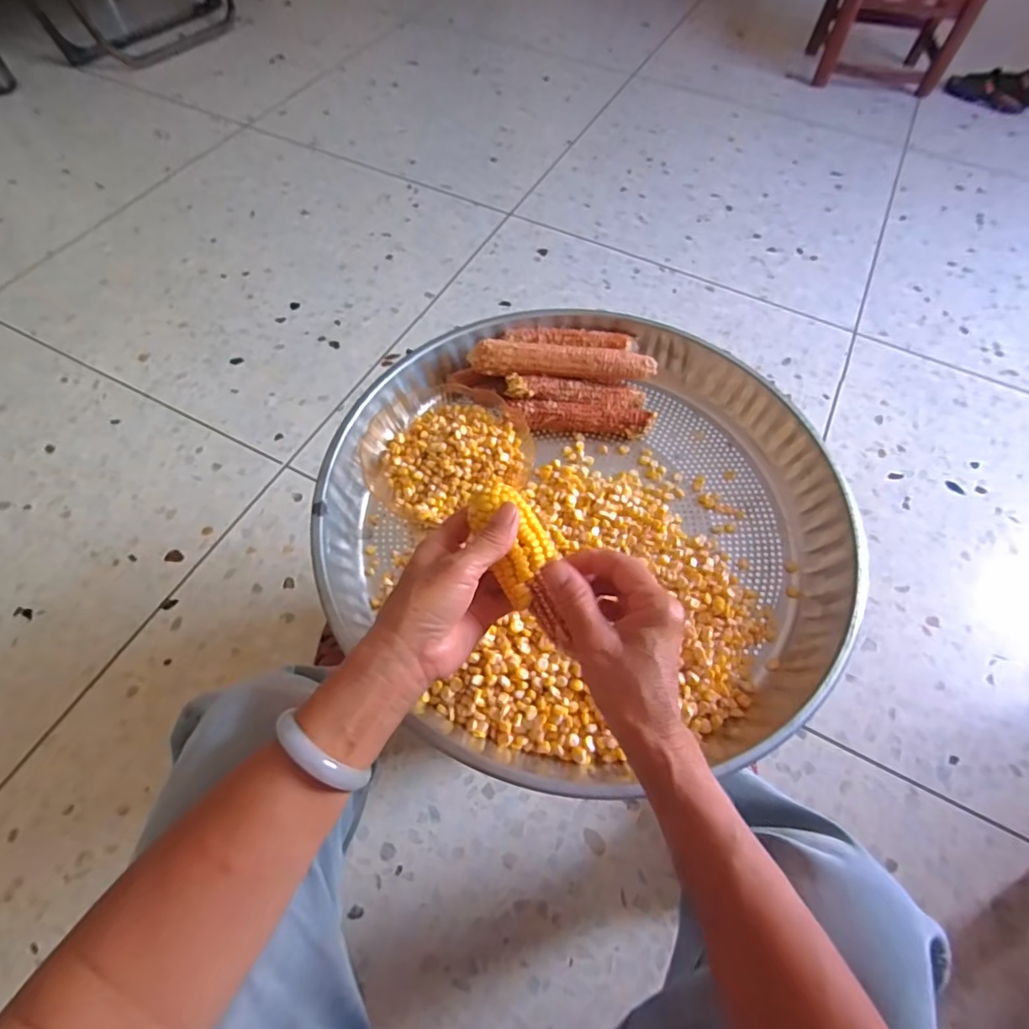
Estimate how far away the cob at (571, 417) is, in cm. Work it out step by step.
Opposite edges: (507, 409), (653, 419)
True size: about 16.5 cm
Size in the image = sqrt((653 - 507)^2 + (419 - 409)^2) = 146 px
Focal length: about 530 px
Depth = focal length * true size / size in the image = 530 * 16.5 / 146 = 59.9 cm
